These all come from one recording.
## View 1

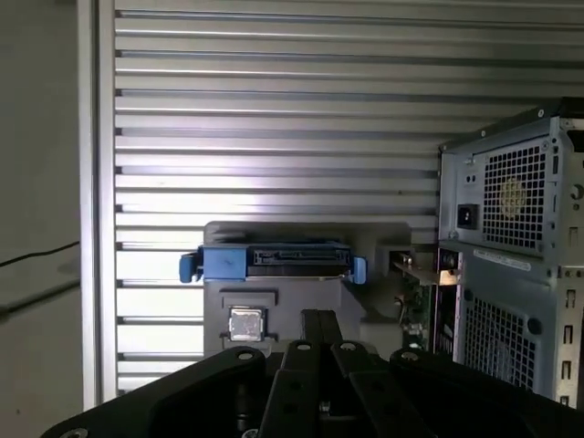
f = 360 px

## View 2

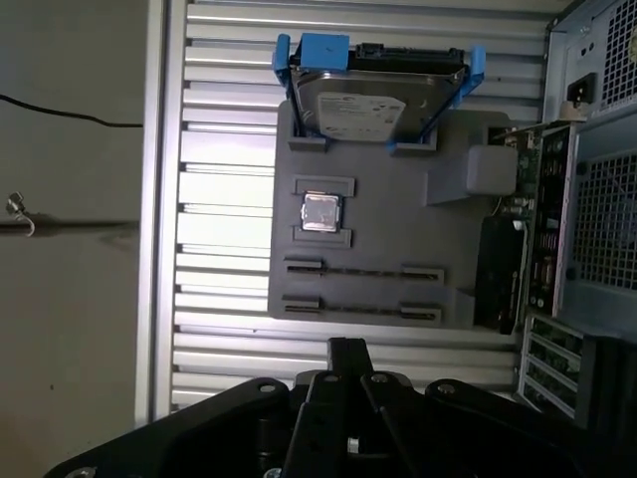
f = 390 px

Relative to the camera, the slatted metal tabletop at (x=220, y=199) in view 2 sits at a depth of 38 cm.
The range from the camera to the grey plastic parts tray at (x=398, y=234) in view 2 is 37 cm.
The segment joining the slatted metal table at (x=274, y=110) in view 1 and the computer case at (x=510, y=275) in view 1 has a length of 26 cm.
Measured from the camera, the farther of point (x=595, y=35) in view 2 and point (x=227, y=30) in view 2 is point (x=227, y=30) in view 2.
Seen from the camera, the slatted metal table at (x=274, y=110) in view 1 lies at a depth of 37 cm.
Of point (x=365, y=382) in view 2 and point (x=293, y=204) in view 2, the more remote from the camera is point (x=293, y=204) in view 2.
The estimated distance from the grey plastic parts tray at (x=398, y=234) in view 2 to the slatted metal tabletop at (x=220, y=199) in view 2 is 17 cm.
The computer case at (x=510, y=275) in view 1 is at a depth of 26 cm.
